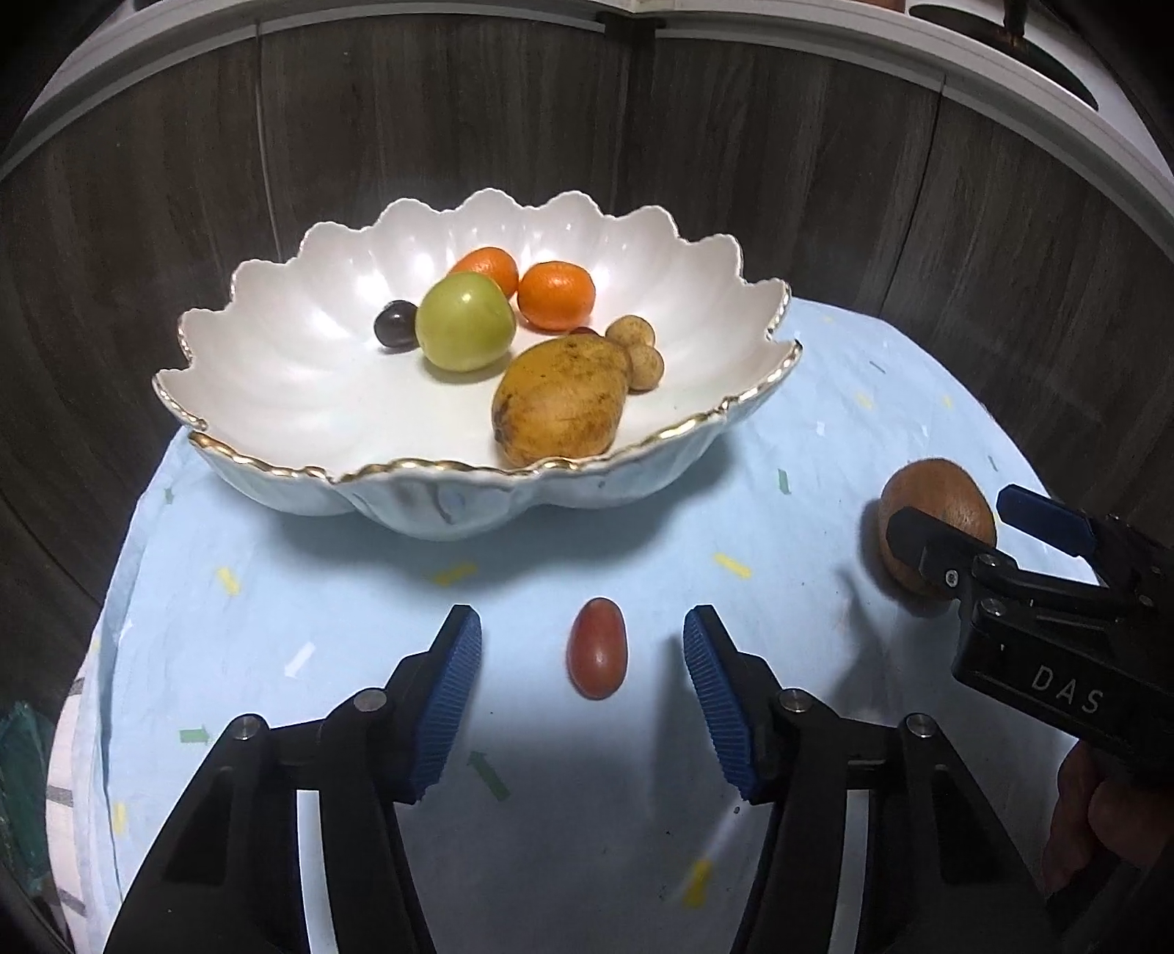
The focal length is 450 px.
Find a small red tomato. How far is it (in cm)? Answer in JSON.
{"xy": [596, 647], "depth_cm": 12.2}
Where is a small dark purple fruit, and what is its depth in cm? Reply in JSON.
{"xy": [397, 319], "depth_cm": 21.0}
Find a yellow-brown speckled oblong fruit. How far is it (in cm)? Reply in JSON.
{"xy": [560, 395], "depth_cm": 14.7}
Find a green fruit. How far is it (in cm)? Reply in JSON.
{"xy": [467, 326], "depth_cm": 18.4}
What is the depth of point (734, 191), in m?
0.408
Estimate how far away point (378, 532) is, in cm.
15.4
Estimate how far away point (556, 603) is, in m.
0.143
